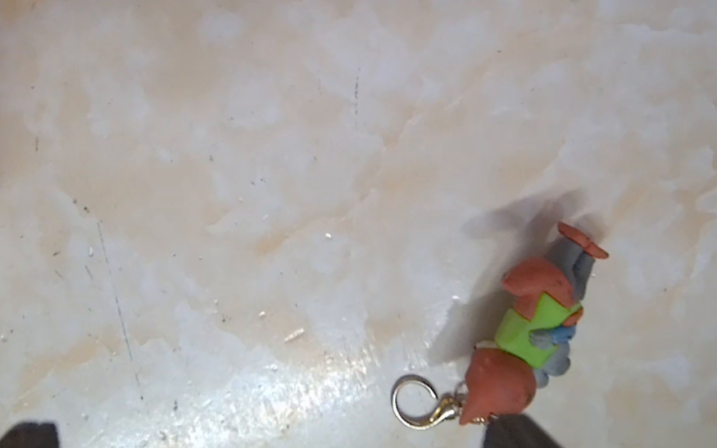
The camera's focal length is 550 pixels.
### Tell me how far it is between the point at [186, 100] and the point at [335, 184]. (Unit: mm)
About 71 millimetres.

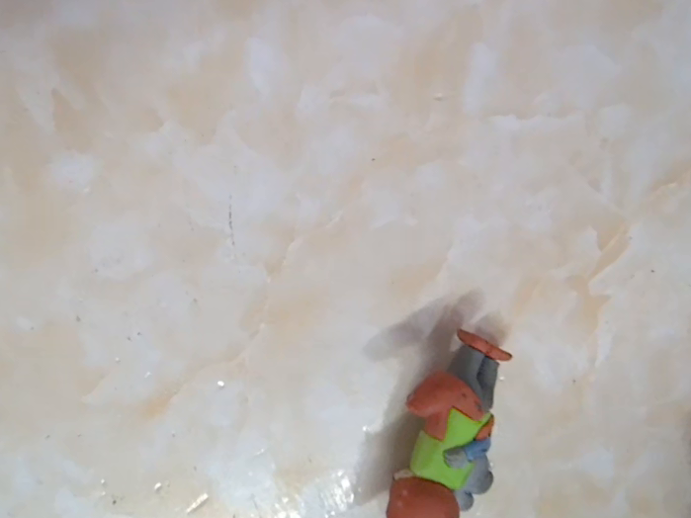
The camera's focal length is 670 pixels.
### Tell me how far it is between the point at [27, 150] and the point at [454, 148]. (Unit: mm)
About 161 millimetres.

